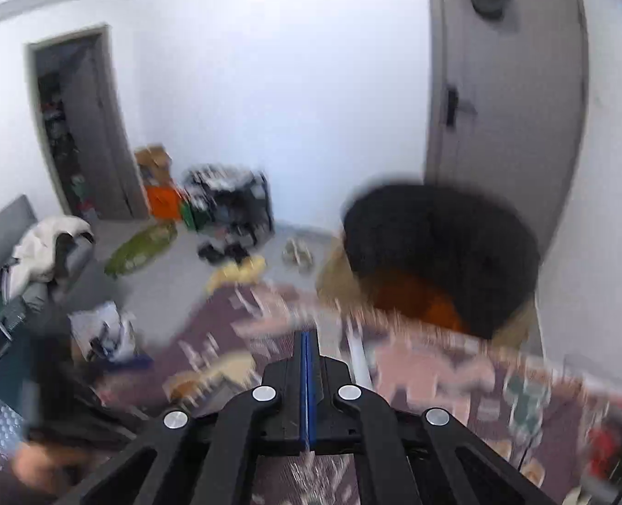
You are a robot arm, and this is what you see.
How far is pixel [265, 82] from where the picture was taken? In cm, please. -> 151.0 cm
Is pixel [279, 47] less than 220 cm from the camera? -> yes
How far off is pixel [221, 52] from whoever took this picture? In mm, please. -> 1467 mm
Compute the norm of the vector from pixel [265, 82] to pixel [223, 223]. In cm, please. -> 115.0 cm
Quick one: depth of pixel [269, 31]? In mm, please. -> 1291 mm
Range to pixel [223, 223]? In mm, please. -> 2190 mm
